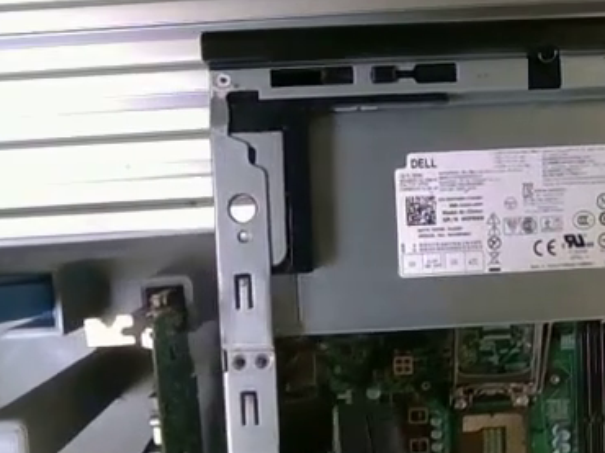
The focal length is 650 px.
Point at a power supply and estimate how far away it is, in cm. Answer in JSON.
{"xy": [509, 211], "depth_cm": 22.3}
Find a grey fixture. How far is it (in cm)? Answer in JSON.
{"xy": [76, 373], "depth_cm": 31.9}
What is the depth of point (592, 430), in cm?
36.7
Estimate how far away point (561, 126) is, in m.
0.22
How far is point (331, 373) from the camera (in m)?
0.37
